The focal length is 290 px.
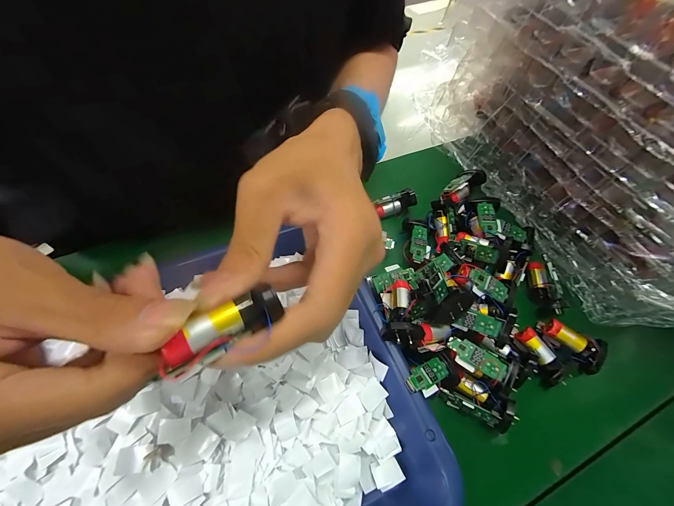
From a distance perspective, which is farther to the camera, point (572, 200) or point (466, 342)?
point (572, 200)

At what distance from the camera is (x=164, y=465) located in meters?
0.19

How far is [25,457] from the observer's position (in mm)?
183

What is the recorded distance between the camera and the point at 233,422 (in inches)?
8.09

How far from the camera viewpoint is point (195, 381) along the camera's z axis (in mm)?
217

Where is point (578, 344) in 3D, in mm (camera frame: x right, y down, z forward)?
(205, 77, 246)

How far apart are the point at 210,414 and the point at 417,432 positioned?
14.8cm

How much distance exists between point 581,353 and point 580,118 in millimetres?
194

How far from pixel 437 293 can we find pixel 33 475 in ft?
0.96

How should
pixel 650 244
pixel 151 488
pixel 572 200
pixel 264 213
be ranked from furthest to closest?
pixel 572 200
pixel 650 244
pixel 151 488
pixel 264 213

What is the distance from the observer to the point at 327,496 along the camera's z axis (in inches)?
7.58

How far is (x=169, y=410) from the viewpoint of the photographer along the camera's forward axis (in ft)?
0.66

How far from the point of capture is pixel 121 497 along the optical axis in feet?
0.58

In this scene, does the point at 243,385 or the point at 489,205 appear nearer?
the point at 243,385

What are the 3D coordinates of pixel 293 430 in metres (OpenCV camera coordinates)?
(-0.031, 0.127, 0.206)

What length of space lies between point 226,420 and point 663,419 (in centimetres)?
66.7

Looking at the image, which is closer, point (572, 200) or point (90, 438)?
point (90, 438)

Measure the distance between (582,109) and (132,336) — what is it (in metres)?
0.32

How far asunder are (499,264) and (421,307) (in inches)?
3.18

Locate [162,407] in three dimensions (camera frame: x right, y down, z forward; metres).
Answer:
(-0.121, 0.107, 0.200)

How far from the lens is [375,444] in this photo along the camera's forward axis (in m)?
0.21

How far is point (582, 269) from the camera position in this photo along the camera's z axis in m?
0.28

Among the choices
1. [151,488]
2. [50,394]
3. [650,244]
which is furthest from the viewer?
[650,244]
